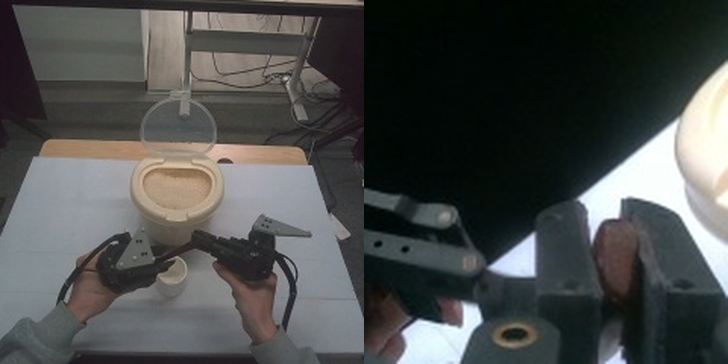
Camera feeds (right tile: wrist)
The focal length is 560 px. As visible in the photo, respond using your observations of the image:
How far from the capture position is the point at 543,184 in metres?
1.30

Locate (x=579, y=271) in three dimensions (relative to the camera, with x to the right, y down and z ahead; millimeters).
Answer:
(5, 14, 83)

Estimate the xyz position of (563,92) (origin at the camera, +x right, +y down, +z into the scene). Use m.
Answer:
(0.042, -0.204, 1.296)

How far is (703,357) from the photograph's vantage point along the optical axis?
0.240 feet

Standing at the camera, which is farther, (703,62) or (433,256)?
(703,62)

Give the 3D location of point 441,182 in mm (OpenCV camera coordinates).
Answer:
(-221, 1, 1186)

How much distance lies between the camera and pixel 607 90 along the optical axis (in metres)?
1.35

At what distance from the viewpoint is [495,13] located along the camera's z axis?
3.900 ft

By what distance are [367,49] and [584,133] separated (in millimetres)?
522

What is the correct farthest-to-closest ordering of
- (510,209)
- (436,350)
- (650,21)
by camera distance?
1. (650,21)
2. (510,209)
3. (436,350)

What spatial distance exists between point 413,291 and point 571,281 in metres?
0.13

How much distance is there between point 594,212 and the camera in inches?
21.67

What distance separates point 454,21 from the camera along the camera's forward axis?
1.15 meters

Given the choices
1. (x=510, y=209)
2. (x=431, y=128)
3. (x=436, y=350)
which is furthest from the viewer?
(x=510, y=209)

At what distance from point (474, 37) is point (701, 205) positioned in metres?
1.05

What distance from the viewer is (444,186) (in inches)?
46.90

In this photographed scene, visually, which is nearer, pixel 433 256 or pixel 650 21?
pixel 433 256

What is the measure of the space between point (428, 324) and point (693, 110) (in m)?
0.37

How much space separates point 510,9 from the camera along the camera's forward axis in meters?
1.20

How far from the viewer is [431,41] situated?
3.720 ft

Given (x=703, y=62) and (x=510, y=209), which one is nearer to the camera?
(x=510, y=209)

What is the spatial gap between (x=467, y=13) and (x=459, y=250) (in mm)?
1048

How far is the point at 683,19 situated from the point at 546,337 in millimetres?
1468
